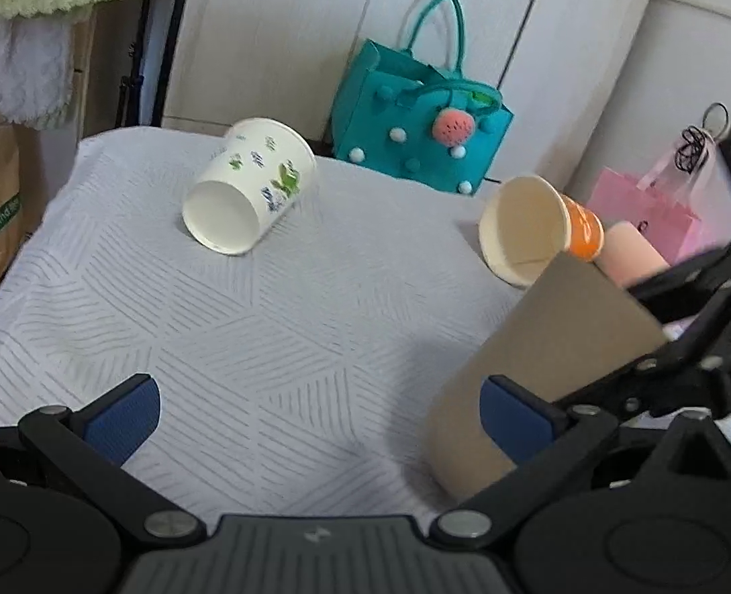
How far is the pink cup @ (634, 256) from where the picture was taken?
The pink cup @ (634, 256) sits about 45.8 centimeters away.
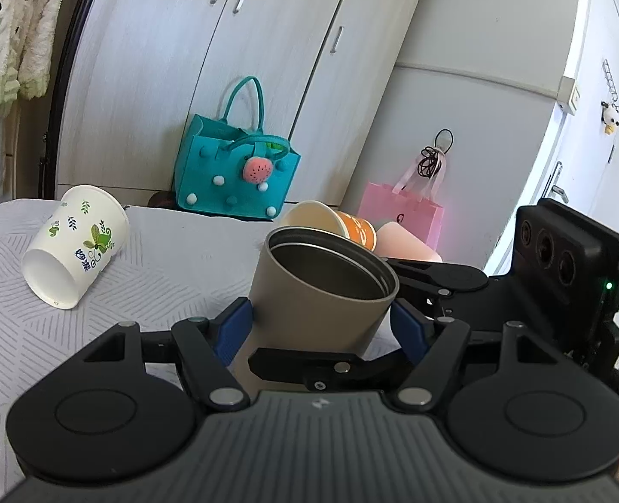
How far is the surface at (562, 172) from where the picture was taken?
The surface at (562, 172) sits about 77.5 centimeters away.
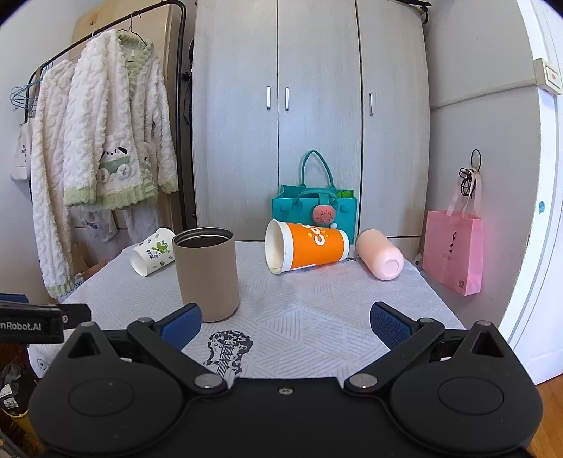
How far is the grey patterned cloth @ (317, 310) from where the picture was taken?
The grey patterned cloth @ (317, 310) sits about 33.1 centimeters away.
